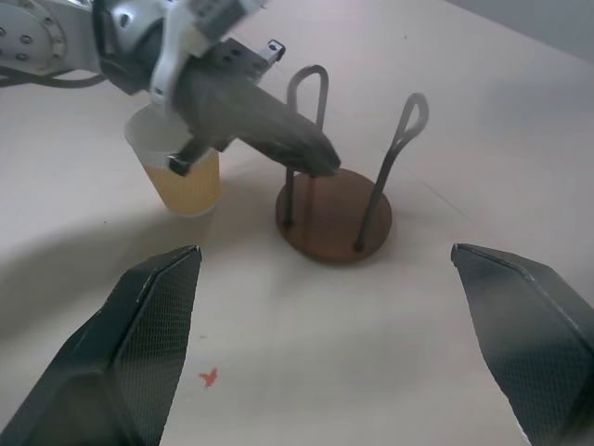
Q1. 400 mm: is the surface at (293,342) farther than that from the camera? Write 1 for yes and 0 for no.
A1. 0

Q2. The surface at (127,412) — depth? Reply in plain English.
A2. From the viewpoint of this photo, the surface at (127,412) is 61 mm away.

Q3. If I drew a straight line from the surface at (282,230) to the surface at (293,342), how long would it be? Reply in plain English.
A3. The distance separating the surface at (282,230) and the surface at (293,342) is roughly 100 mm.

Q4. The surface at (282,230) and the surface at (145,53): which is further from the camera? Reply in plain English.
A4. As for the surface at (282,230) and the surface at (145,53), the farther away is the surface at (282,230).

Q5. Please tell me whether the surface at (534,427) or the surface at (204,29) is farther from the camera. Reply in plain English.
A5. As for the surface at (534,427) and the surface at (204,29), the farther away is the surface at (204,29).

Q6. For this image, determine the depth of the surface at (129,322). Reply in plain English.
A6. The distance between the lens and the surface at (129,322) is 64 mm.

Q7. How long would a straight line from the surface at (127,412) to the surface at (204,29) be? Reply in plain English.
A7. The surface at (204,29) lies at a distance from the surface at (127,412) of about 176 mm.

